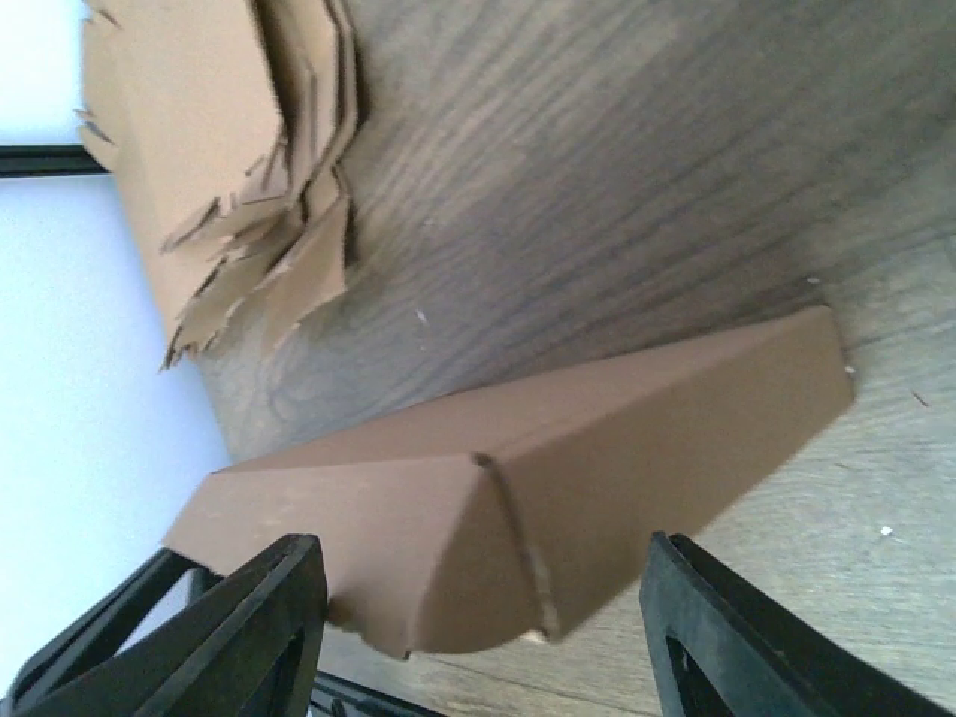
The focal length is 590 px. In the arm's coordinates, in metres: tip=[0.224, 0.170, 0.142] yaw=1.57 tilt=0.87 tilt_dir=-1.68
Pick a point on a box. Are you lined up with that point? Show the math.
Box: pixel (483, 516)
Going straight down, the gripper lands at: (484, 568)
Error right in the image ~ -0.001 m
Error up in the image ~ 0.010 m
Image right, in the arm's axes = (cos(yaw), sin(yaw)) = (cos(1.57), sin(1.57)) = (0.001, 1.000)
Image up, in the arm's axes = (-sin(yaw), cos(yaw)) = (-1.000, 0.001)
Move = error right * image right + error up * image up = -0.001 * (0.001, 1.000) + 0.010 * (-1.000, 0.001) = (-0.010, -0.001) m
New position = tip + move = (0.224, 0.170) + (-0.010, -0.001) = (0.214, 0.169) m
Distance to move = sqrt((-0.010)**2 + (-0.001)**2) = 0.010 m
Lined up (within 0.02 m)? 0.010 < 0.02, so yes
